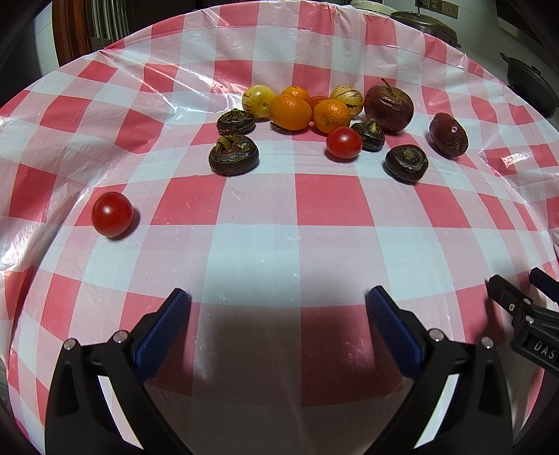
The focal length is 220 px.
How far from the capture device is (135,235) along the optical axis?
14.1 centimetres

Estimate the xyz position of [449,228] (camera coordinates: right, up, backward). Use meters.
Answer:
(0.147, 0.001, -0.142)

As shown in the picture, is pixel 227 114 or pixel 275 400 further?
pixel 227 114

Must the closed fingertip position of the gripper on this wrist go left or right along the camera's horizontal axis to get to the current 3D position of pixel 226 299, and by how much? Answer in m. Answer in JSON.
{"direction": "left", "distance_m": 0.029}

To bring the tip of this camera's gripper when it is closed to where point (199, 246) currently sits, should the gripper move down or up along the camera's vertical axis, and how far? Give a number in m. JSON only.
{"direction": "up", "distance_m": 0.024}

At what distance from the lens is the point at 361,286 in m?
0.12

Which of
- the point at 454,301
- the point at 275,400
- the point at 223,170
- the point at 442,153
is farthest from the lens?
the point at 442,153

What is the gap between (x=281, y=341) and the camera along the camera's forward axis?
10.0cm

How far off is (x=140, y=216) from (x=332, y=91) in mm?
268

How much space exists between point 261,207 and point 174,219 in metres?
0.07

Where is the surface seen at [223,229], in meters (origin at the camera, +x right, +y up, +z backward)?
(-0.037, 0.000, -0.144)

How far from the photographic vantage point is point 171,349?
95mm

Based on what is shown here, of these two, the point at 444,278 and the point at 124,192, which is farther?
the point at 124,192

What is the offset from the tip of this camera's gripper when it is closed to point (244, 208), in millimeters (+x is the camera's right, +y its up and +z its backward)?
(-24, 50, -24)

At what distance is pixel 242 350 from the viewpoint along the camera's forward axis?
0.320 feet

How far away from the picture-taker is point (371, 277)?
12.1cm

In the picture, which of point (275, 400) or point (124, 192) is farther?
point (124, 192)

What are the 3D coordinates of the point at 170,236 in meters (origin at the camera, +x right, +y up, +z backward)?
(-0.077, -0.005, -0.140)

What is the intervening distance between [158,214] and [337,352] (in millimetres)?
159

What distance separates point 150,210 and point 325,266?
0.468 ft

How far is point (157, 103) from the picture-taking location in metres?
0.23

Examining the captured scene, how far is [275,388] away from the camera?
8.5cm

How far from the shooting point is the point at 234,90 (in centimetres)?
25.4

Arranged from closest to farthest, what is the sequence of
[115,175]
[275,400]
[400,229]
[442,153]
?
[275,400] < [400,229] < [115,175] < [442,153]

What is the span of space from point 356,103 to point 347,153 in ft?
0.36

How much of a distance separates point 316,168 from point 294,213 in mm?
57

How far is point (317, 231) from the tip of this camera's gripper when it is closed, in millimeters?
44
